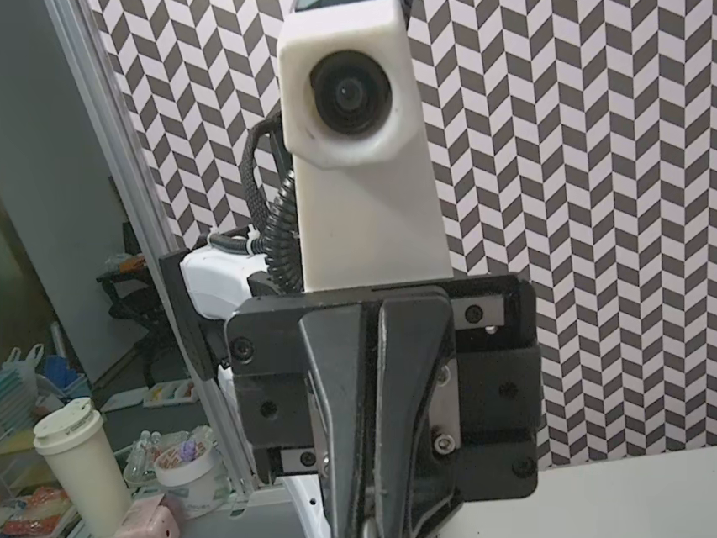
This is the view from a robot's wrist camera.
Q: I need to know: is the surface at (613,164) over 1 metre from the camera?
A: no
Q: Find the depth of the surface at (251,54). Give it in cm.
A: 67.4 centimetres
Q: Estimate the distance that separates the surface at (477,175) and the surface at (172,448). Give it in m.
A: 0.576 metres
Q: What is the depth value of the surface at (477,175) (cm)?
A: 68.0 centimetres
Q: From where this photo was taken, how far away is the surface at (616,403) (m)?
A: 0.736 metres
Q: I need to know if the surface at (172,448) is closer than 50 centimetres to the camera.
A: no
